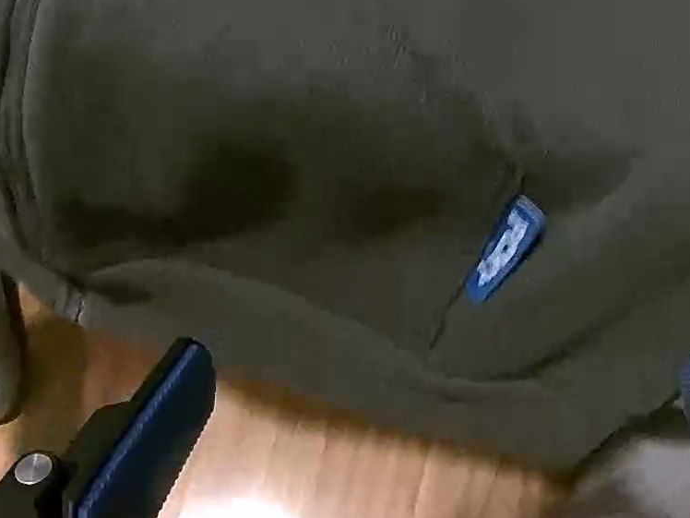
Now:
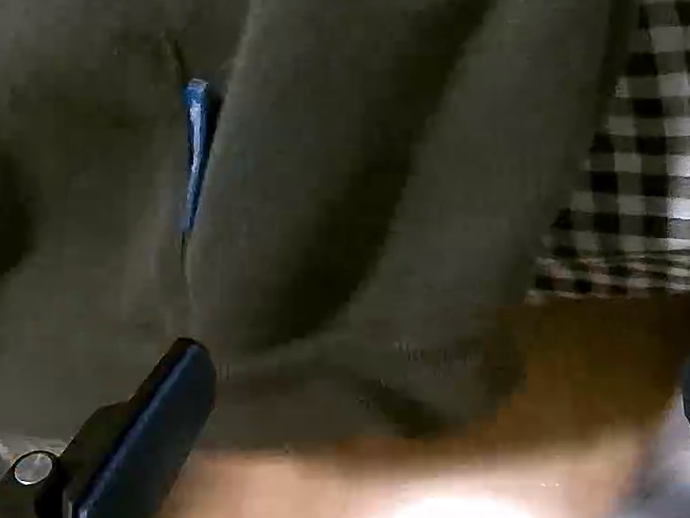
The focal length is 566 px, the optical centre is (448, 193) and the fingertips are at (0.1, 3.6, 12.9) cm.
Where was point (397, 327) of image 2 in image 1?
[571, 387]
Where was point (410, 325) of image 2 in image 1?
[578, 388]
